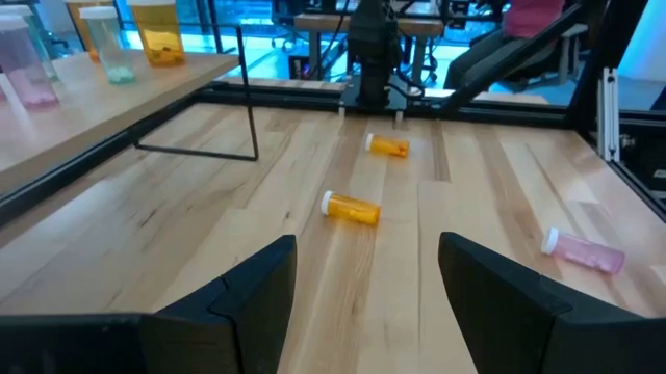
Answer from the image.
the pink bottle at pixel [25, 62] from gripper fingertips ... 298 millimetres
offset from gripper axis to the orange bottle at pixel [156, 29] ... left: 197 millimetres, up: 94 millimetres
side offset from the gripper to the teal bottle at pixel [104, 42] ... left: 217 millimetres
the teal bottle at pixel [104, 42] vertical misalignment, end effector frame ... up: 78 millimetres
the teal bottle at pixel [104, 42] forward distance from tips along the tool axis ... 226 millimetres
